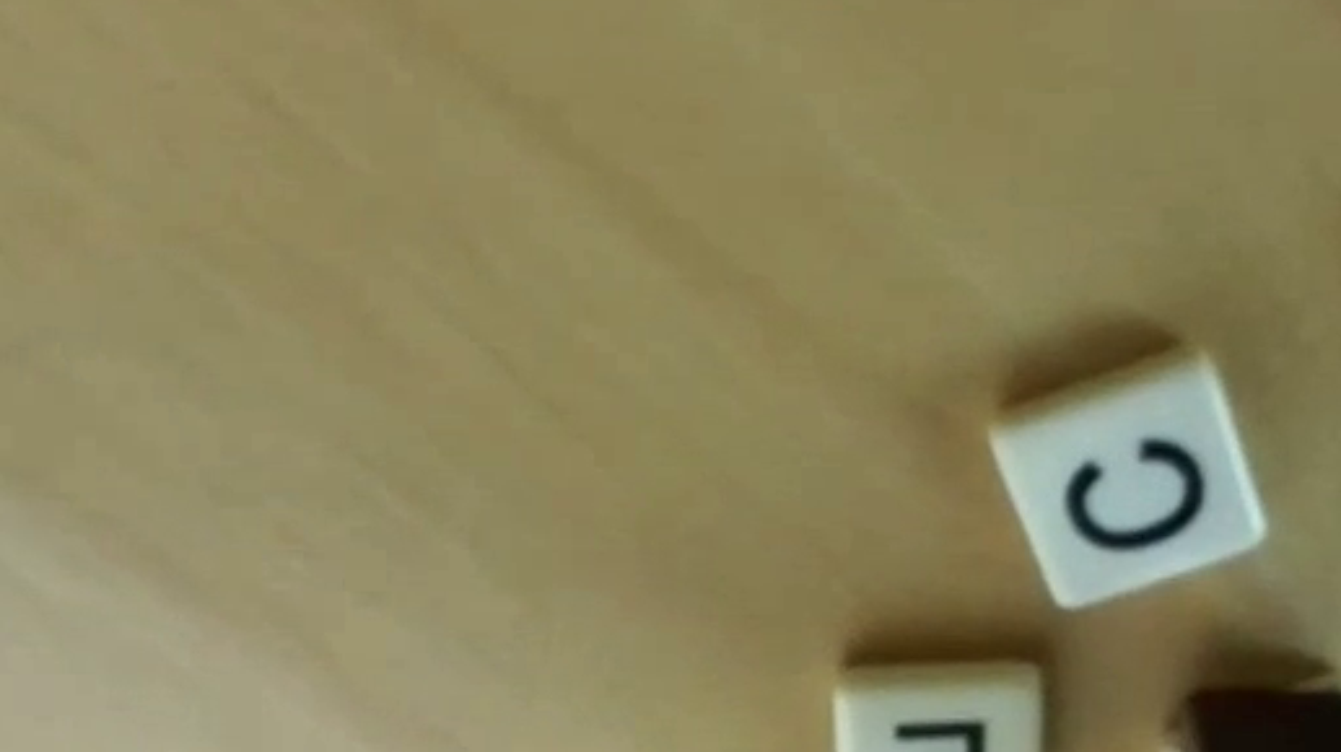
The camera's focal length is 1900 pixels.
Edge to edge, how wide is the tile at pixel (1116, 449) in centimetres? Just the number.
1.9
